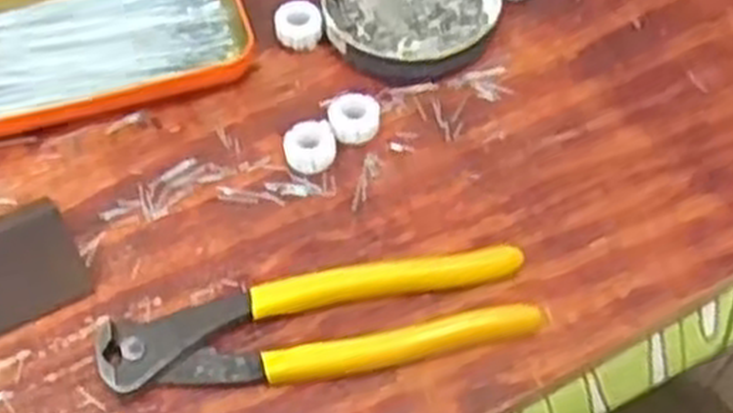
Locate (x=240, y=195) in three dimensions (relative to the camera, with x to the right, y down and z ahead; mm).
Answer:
(-54, -5, 434)

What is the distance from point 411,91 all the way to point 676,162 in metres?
0.118

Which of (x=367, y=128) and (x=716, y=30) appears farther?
(x=716, y=30)

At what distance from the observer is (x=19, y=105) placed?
0.453m

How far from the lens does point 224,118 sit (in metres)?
0.458

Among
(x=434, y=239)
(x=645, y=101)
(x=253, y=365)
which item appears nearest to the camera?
(x=253, y=365)

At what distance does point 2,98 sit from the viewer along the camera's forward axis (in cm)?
45.4

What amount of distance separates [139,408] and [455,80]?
20.5cm

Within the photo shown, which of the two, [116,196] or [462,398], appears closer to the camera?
[462,398]

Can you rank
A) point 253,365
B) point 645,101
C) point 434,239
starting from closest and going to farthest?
point 253,365 → point 434,239 → point 645,101

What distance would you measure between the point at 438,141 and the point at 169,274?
0.432ft

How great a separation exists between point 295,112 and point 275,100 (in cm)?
1.2

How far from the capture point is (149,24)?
480 mm

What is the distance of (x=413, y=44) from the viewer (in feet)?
1.560

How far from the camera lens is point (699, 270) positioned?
1.375 ft

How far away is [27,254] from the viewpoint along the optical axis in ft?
1.327

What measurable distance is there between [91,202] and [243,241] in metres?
0.070

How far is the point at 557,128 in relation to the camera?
18.08 inches

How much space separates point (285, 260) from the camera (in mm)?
417

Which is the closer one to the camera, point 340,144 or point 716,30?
point 340,144

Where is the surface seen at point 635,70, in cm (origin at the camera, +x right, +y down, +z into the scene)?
(12.1, -6.1, 47.8)

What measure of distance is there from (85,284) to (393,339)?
12.8 cm

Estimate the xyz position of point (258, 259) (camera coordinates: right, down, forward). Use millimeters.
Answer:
(-44, 22, 418)
